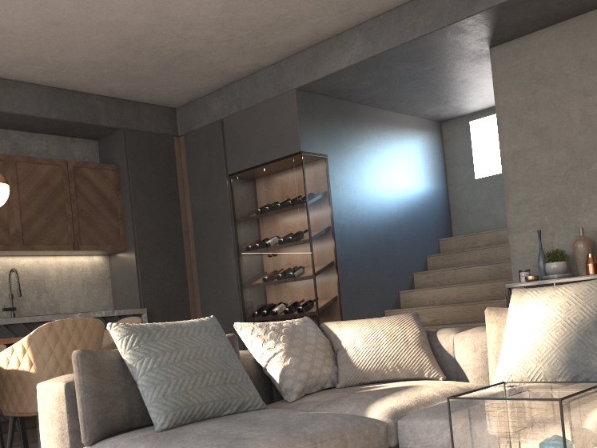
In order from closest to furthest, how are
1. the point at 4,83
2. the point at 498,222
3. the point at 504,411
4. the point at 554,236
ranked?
the point at 504,411
the point at 554,236
the point at 4,83
the point at 498,222

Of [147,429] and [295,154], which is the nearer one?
[147,429]

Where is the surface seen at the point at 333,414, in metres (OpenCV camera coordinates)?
(0.13, 0.70, 2.56)

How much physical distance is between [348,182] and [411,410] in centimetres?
428

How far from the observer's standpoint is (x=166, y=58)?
20.7ft

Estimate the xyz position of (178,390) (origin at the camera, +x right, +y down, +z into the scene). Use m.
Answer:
(-0.44, 0.61, 2.53)

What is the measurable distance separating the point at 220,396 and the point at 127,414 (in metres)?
0.36

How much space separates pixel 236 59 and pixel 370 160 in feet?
5.42

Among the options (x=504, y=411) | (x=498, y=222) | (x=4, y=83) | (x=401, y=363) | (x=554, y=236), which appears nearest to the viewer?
(x=504, y=411)

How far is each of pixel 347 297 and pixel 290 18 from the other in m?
2.48

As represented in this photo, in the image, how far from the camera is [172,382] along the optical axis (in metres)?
2.54

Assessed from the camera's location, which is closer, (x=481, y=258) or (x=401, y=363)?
(x=401, y=363)

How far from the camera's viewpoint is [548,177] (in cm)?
561

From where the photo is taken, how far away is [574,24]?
18.2 feet

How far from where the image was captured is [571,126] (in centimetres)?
551

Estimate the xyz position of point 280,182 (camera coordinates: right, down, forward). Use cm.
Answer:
(-17, -37, 662)

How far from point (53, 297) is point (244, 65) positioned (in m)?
2.86

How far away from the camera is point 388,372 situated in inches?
128

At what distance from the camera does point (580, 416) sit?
3.54 feet

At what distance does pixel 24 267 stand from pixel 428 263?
162 inches

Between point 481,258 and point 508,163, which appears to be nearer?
point 508,163

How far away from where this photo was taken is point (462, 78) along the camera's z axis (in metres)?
6.70

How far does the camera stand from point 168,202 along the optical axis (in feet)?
24.2
